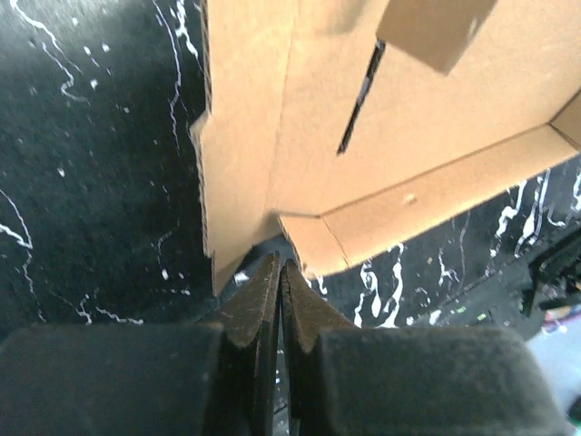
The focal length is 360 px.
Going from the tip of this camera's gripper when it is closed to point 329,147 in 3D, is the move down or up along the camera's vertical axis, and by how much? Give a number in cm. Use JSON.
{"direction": "up", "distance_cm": 4.6}

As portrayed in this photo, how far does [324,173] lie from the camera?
0.471 feet

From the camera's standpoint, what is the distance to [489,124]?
0.625 ft

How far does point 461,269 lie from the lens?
0.841 feet

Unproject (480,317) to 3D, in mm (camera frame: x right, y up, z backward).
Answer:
(170, -84, -306)

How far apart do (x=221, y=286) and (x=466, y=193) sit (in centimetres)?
13.5

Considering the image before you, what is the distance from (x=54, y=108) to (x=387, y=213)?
0.457 ft

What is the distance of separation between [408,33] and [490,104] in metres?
0.13

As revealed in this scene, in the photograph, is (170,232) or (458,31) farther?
(170,232)

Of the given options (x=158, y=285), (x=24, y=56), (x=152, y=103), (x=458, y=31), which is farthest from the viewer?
(x=158, y=285)

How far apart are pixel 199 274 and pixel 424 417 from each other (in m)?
0.13

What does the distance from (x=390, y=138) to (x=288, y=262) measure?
68 millimetres

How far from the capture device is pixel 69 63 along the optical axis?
10.3 cm

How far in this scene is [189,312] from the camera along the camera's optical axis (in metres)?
0.15

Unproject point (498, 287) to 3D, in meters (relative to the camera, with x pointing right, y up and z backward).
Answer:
(0.183, -0.057, -0.301)

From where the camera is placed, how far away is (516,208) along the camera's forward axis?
0.27 metres

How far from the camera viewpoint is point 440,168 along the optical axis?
19.1 cm

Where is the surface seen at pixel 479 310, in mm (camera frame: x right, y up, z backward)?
(166, -76, -299)

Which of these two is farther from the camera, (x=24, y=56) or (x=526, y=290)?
(x=526, y=290)

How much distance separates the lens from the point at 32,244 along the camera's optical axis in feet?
0.38

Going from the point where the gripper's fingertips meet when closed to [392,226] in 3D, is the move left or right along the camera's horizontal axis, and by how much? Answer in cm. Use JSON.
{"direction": "right", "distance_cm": 5.3}

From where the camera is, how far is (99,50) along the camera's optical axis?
106 millimetres

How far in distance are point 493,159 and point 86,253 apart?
0.21 m

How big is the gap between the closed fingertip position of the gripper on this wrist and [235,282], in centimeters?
2.4

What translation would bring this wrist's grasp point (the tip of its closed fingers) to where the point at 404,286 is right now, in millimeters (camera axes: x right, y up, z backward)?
(79, -24, -78)

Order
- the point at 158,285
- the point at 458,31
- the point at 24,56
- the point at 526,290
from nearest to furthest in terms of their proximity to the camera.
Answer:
the point at 458,31, the point at 24,56, the point at 158,285, the point at 526,290
